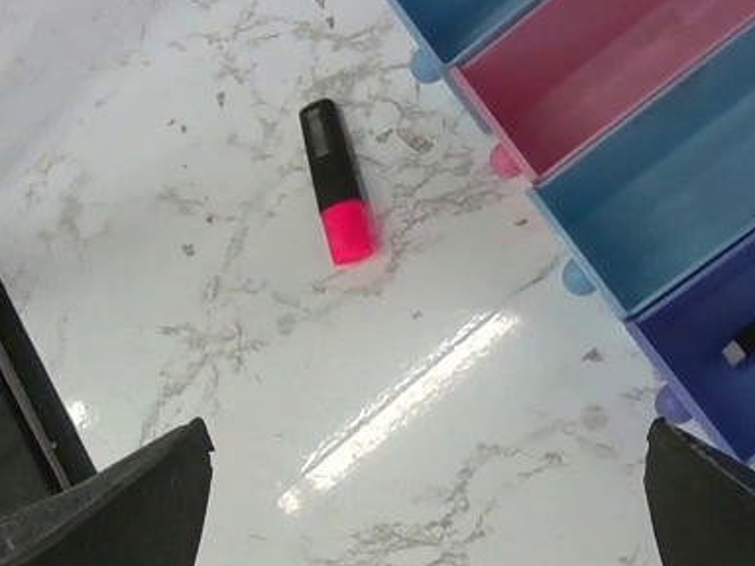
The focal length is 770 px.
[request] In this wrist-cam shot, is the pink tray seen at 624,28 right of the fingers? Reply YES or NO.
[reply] YES
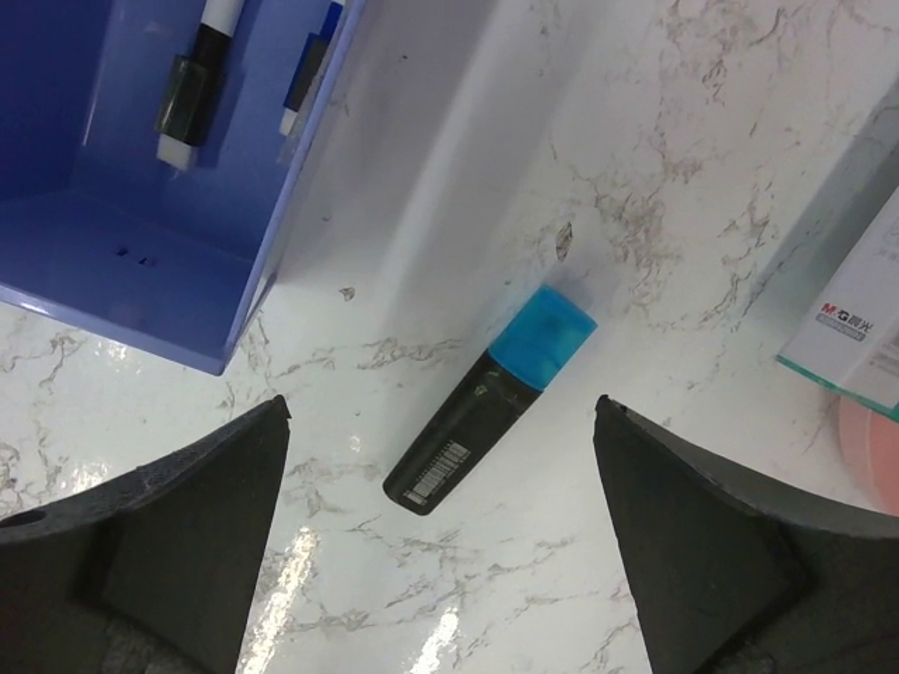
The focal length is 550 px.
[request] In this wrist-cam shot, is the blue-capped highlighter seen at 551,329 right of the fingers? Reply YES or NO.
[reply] YES
